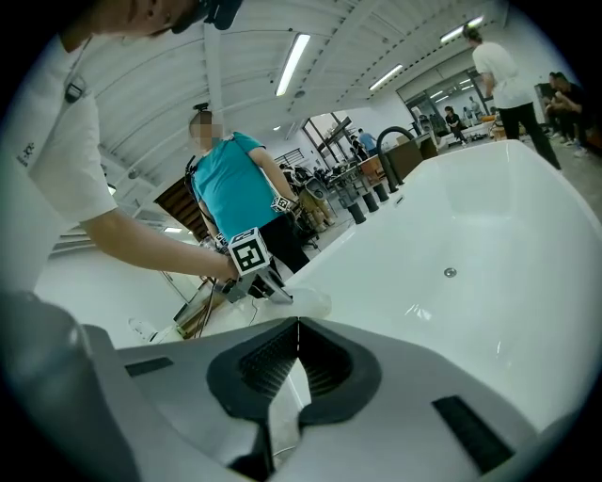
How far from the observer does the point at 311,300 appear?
0.346 m

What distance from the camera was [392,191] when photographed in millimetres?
597

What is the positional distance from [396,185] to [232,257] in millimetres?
791

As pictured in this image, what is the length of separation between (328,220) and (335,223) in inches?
5.70

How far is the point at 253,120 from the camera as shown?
7.438 feet

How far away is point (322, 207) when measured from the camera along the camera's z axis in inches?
104.60

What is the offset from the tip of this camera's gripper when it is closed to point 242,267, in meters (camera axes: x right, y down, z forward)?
(-0.110, -0.011, 0.166)

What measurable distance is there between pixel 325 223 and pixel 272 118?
2.631 meters

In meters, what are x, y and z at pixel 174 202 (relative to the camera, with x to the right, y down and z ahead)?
(-2.908, -1.025, 2.576)

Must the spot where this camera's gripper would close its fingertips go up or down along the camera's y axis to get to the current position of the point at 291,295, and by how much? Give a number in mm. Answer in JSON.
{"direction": "down", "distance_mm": 68}

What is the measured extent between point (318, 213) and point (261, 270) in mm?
2487

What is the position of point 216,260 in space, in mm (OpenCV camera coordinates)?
(-177, 28, 276)

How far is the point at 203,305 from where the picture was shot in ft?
8.010

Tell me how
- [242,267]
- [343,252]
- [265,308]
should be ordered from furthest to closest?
[343,252], [265,308], [242,267]

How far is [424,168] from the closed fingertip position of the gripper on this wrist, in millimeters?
1136

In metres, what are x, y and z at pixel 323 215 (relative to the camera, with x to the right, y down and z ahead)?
(0.438, -0.616, 2.678)

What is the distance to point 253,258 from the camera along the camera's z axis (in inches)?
10.87

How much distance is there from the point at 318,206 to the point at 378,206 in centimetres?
217.7

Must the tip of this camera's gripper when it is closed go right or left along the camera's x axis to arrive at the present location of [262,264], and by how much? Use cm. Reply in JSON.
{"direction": "left", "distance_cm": 6.8}

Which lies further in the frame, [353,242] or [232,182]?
[232,182]

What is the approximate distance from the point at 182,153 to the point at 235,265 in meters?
3.028

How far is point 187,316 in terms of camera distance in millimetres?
2343

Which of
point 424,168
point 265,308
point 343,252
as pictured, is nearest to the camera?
point 265,308

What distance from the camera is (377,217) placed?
20.84 inches

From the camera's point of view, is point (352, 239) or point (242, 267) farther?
point (352, 239)

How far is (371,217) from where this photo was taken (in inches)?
20.66
